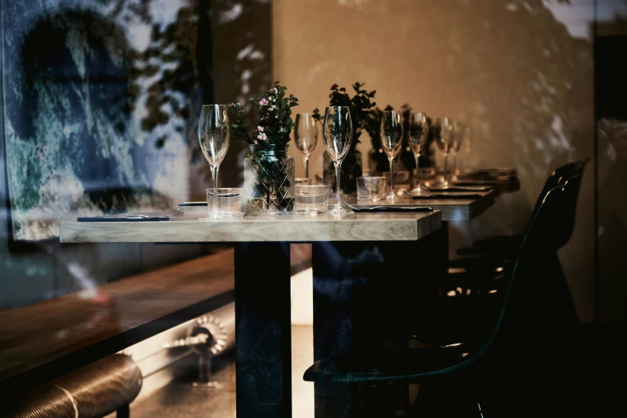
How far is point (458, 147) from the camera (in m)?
3.86
